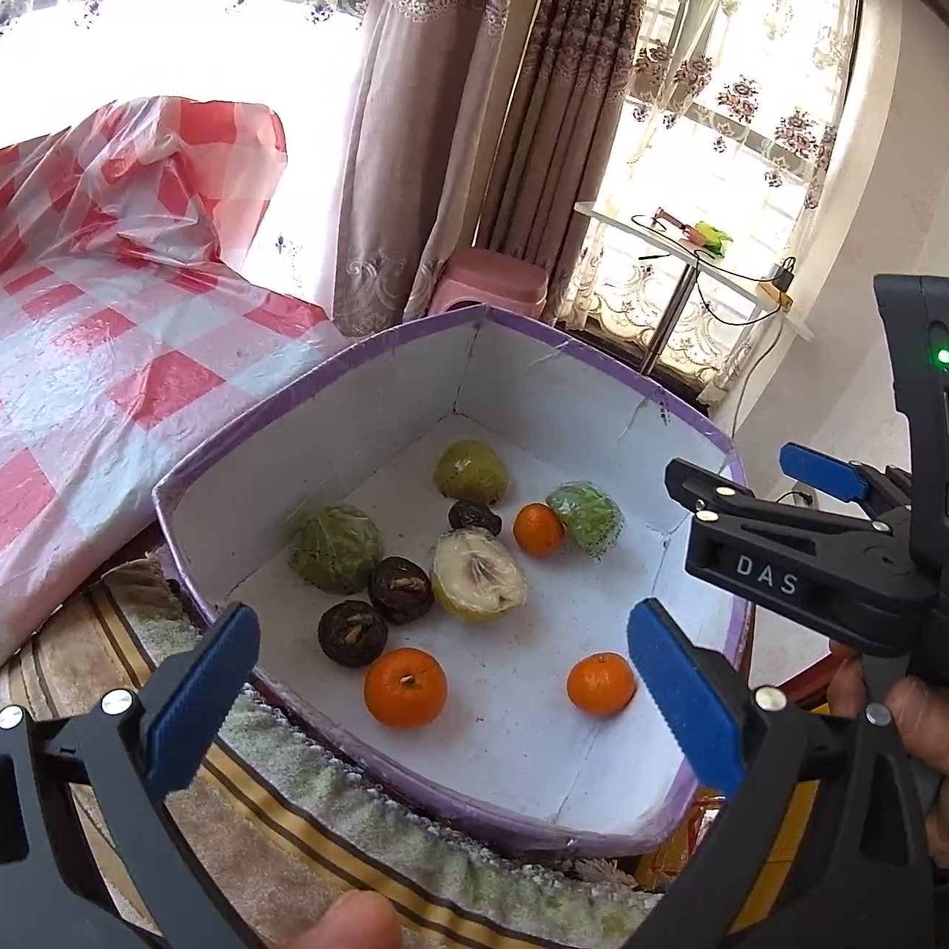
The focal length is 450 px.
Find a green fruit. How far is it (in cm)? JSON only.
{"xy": [590, 515], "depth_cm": 30.3}
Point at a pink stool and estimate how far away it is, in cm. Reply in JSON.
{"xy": [477, 274], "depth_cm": 105.8}
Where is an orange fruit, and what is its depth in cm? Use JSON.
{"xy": [404, 690], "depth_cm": 20.5}
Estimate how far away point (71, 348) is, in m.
0.22
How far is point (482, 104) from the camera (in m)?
0.73
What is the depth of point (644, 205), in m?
1.41
